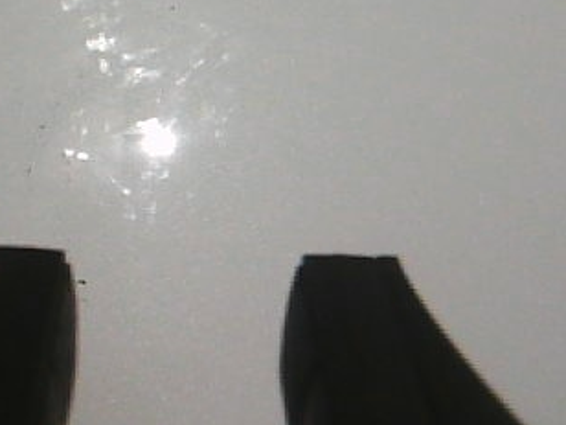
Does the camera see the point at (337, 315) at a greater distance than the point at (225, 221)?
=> No
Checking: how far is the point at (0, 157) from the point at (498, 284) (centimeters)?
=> 19.7
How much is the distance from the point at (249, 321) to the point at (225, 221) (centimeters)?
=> 4.0
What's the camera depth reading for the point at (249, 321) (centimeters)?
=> 33.2
